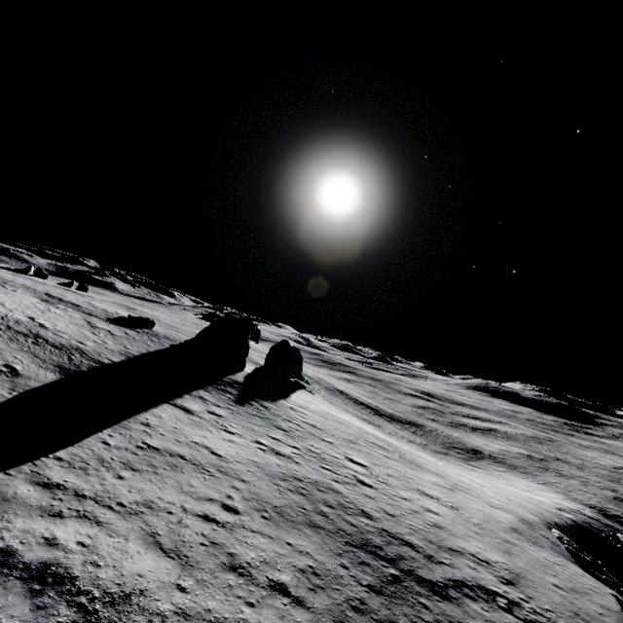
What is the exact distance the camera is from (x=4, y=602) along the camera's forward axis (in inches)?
245

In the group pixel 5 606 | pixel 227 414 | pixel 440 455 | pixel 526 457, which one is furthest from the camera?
pixel 526 457

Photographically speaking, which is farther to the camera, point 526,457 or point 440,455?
point 526,457

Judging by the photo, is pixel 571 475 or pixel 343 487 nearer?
pixel 343 487

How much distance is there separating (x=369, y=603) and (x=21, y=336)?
78.6 feet

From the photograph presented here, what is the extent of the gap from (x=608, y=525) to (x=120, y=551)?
6441 centimetres

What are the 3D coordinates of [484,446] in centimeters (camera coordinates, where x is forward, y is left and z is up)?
(7419, -4115, -3211)

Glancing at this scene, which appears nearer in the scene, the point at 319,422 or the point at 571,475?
the point at 319,422

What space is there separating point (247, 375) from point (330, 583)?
90.4 feet

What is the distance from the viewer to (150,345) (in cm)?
3128

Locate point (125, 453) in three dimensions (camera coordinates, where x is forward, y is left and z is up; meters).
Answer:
(12.65, 7.57, -5.75)

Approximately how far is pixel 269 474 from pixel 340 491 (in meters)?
3.69

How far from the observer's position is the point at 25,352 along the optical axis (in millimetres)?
18109

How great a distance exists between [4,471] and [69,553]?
13.2ft

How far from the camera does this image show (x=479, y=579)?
1220 cm

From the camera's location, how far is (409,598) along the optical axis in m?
9.98

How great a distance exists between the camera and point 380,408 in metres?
78.8

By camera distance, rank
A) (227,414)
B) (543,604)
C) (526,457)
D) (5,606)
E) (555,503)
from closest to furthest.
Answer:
1. (5,606)
2. (543,604)
3. (227,414)
4. (555,503)
5. (526,457)

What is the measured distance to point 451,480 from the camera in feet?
86.8

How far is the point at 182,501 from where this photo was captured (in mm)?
10883

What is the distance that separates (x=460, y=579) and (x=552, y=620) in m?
3.29

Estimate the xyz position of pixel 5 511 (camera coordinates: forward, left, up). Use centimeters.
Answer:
(828, 814, -532)

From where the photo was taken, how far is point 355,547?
11570mm
